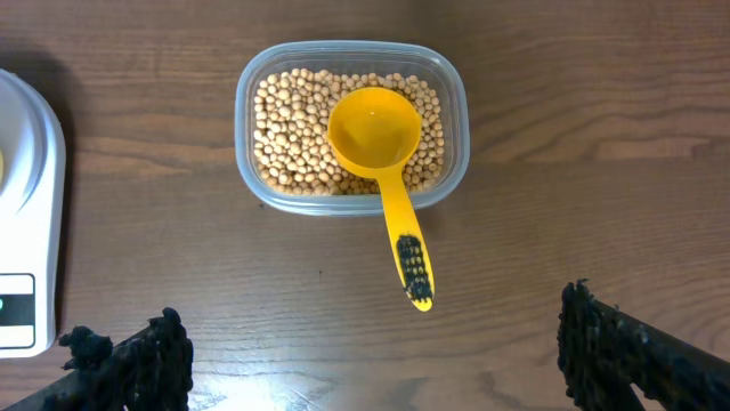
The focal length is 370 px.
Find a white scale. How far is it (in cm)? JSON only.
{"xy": [31, 136], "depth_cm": 26.6}
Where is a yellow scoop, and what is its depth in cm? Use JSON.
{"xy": [373, 133], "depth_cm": 27.1}
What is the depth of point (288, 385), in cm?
30.0
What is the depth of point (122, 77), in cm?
31.2
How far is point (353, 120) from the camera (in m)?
0.27
